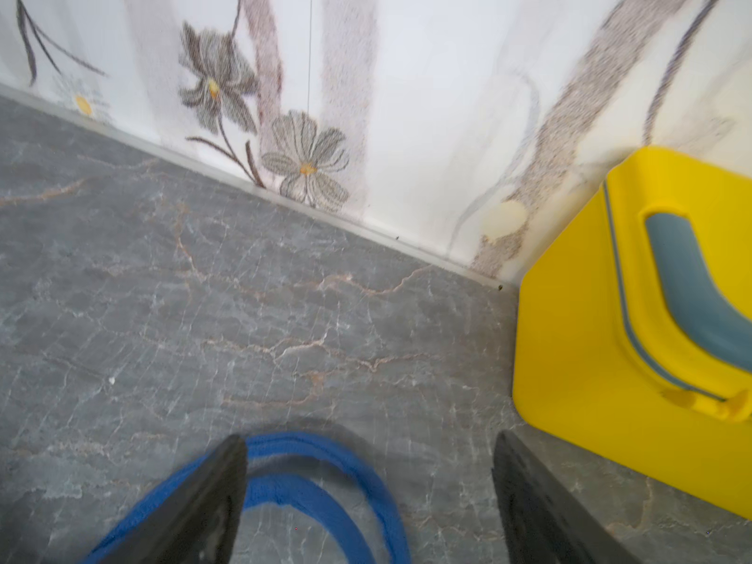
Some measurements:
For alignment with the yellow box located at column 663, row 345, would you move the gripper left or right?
Right, no doubt.
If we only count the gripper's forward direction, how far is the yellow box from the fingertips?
Approx. 5.4 centimeters.
